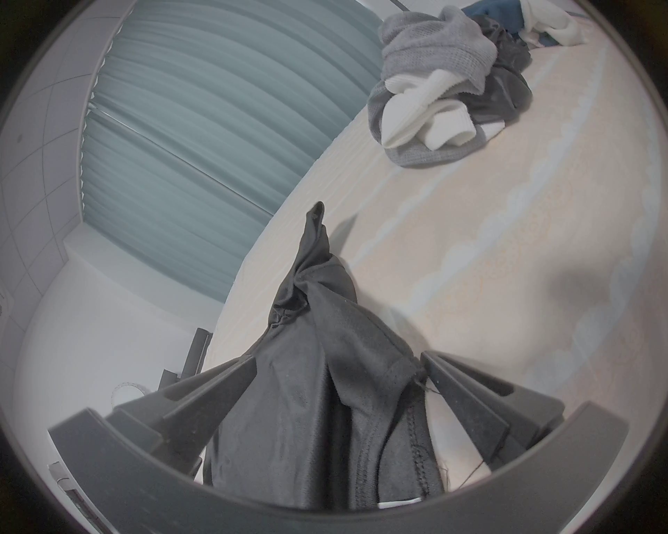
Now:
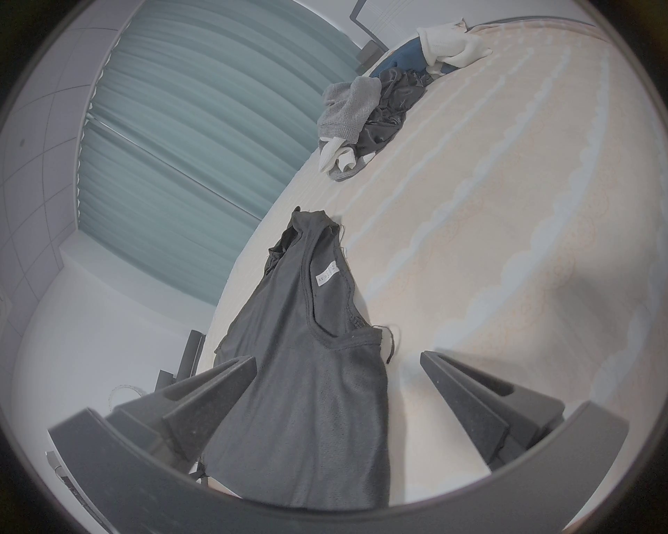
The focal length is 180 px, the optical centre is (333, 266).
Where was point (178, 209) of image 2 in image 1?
[183, 201]
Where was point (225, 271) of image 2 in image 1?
[233, 268]
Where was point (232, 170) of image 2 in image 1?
[241, 158]
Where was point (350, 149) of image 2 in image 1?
[460, 105]
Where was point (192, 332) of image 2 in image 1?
[198, 330]
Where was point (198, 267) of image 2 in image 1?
[205, 263]
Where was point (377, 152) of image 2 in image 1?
[507, 124]
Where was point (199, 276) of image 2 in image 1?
[206, 272]
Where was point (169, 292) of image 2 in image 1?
[176, 287]
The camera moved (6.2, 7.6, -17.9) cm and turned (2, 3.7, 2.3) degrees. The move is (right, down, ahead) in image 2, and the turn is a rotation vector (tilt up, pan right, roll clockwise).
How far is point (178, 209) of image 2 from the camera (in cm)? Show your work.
In image 1: (183, 201)
Lens distortion: too large to triangulate
Estimated depth ≈ 140.6 cm
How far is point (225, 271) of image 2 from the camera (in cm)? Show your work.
In image 1: (233, 268)
Lens distortion: too large to triangulate
Estimated depth ≈ 201.6 cm
